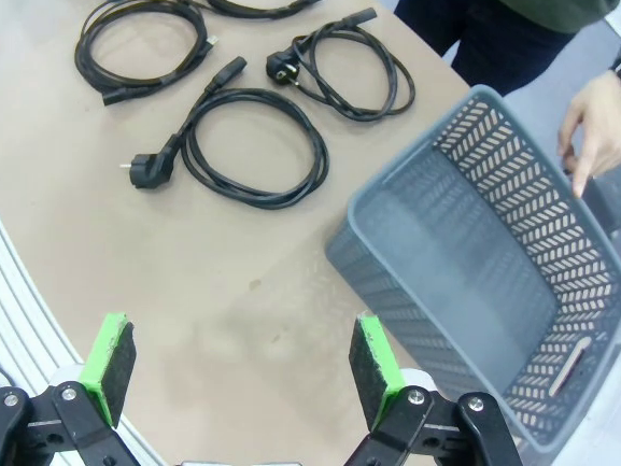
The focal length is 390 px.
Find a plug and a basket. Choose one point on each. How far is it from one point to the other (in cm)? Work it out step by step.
Plug: pixel (151, 169), depth ≈ 37.7 cm
Basket: pixel (468, 245), depth ≈ 42.3 cm
Gap in the image plane ≈ 35.9 cm
Depth gap = 42.3 - 37.7 = 4.6 cm
Distance = √(gap in the image plane² + depth gap²) = √(35.9² + 4.6²) = 36.2 cm
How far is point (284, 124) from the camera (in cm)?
44.3
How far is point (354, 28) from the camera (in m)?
0.48
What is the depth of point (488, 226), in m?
0.43
